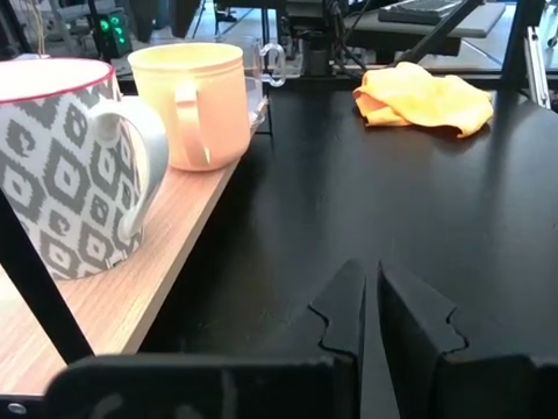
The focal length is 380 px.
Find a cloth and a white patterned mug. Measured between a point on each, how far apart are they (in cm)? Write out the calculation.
Cloth: at (405, 97), depth ≈ 54.9 cm
White patterned mug: at (48, 111), depth ≈ 14.1 cm
Difference across the image ≈ 24.7 cm
Depth difference = 54.9 − 14.1 = 40.8 cm
Straight-line distance = √(difference across the image² + depth difference²) = √(24.7² + 40.8²) = 47.7 cm
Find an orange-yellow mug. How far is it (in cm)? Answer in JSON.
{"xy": [190, 83], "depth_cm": 26.2}
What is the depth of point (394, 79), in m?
0.572
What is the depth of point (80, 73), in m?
0.169
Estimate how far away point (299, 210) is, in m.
0.358
